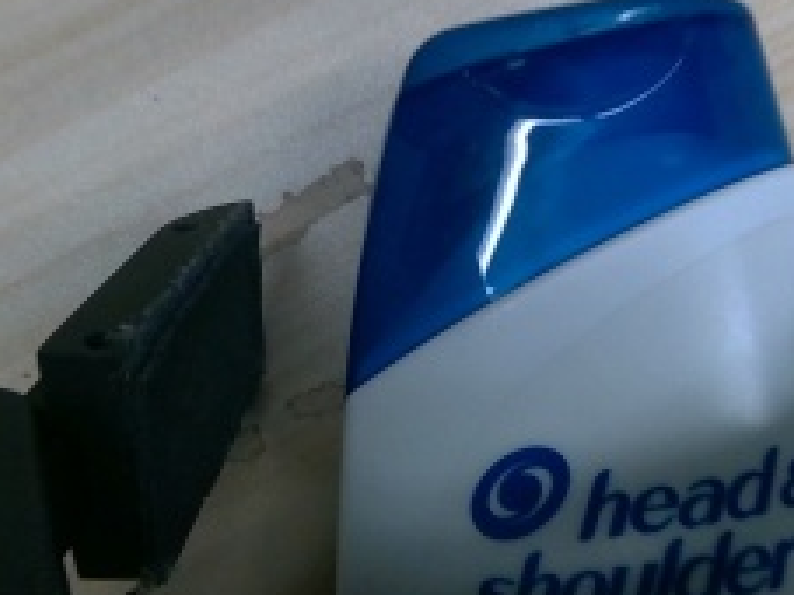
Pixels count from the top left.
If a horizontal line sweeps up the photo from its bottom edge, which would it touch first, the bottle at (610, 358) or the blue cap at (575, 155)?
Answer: the bottle
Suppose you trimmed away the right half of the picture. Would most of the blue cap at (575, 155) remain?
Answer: no
